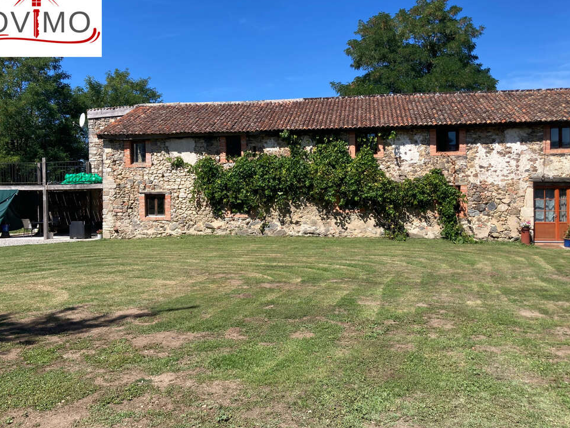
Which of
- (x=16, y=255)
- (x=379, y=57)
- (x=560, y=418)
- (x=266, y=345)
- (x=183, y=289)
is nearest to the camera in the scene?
(x=560, y=418)

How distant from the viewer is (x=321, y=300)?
724 cm

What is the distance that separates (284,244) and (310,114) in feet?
22.1

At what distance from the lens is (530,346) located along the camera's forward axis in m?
4.96

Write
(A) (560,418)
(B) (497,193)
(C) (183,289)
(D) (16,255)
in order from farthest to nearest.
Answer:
(B) (497,193), (D) (16,255), (C) (183,289), (A) (560,418)

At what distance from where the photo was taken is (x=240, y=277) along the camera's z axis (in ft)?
31.0

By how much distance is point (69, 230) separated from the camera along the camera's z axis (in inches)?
938

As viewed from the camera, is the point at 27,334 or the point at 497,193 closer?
the point at 27,334

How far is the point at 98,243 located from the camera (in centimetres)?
1794

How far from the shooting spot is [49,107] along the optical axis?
112 feet

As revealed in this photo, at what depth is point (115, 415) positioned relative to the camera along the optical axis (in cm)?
345

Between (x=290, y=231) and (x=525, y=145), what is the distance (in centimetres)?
1009

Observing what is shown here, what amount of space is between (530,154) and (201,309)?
1549 cm

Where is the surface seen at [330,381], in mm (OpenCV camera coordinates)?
(437, 1594, 4056)

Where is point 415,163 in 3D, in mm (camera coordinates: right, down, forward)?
(5482, -2116, 17799)

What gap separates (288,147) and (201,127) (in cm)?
404

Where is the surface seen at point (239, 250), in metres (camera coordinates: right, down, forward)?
(-1.56, 1.26, 14.46)

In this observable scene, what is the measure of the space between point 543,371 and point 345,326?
231 cm

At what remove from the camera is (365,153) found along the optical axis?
17.9 meters

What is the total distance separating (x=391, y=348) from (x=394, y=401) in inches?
50.2

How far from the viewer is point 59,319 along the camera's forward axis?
20.3 ft

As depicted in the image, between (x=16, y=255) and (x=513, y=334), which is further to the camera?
(x=16, y=255)

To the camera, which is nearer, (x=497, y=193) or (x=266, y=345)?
(x=266, y=345)
